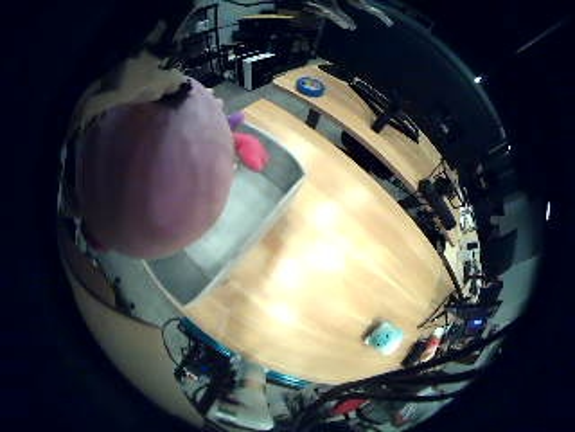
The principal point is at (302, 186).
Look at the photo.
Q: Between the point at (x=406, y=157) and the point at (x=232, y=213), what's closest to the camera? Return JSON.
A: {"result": "point at (x=232, y=213)"}
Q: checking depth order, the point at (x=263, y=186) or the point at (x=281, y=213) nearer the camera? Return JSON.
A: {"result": "point at (x=281, y=213)"}
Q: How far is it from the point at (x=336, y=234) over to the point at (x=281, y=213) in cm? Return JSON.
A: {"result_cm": 18.1}
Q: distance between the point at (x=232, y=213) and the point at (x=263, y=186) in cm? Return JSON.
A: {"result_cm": 10.9}
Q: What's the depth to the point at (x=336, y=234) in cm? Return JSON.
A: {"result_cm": 37.8}
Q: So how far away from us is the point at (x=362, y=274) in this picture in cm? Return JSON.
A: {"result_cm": 35.4}
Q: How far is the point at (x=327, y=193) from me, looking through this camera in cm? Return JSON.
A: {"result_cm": 41.2}
